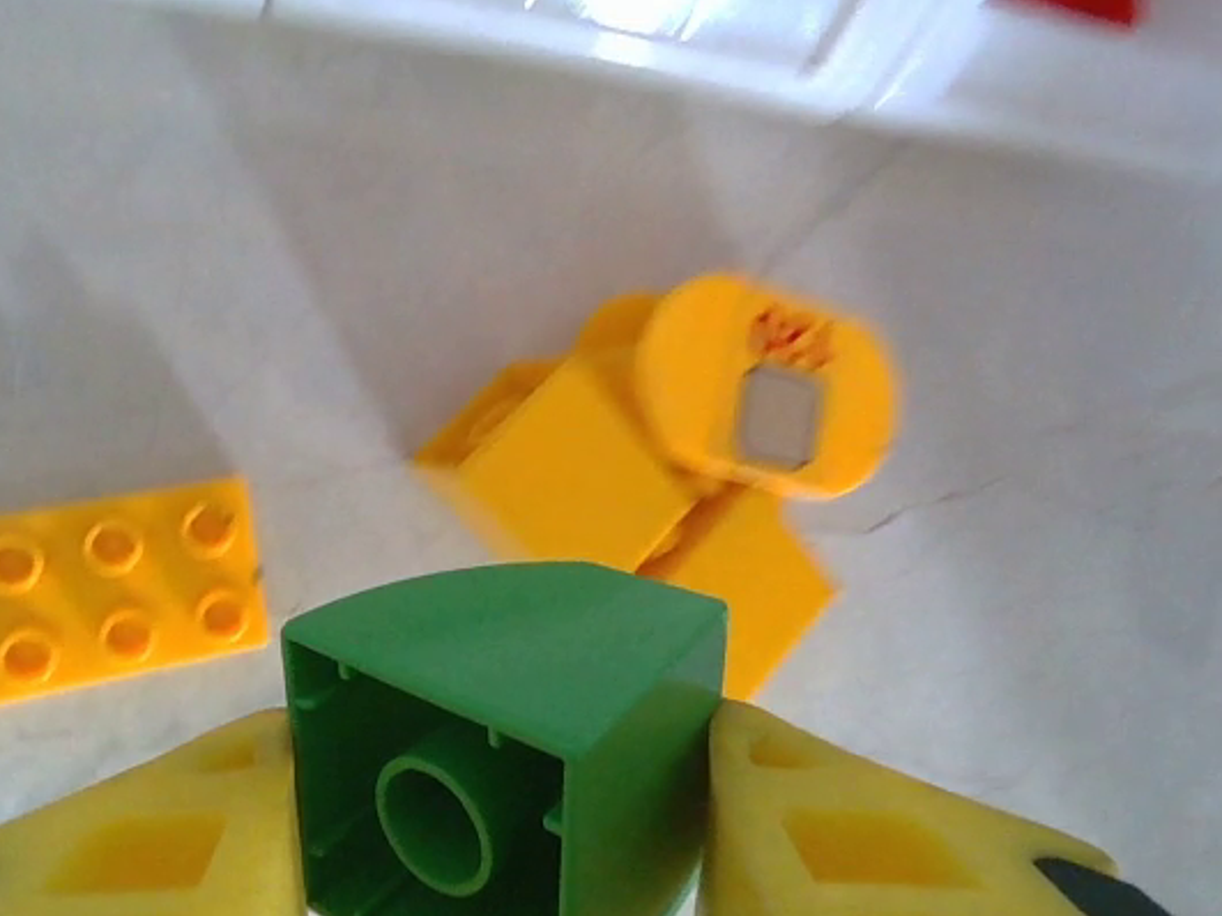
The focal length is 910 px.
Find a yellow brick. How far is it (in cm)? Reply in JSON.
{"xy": [3, 608], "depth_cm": 15.1}
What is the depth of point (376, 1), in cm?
14.6
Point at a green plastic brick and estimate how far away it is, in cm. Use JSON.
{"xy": [498, 721], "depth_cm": 7.2}
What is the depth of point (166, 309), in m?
0.17
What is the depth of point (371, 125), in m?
0.18
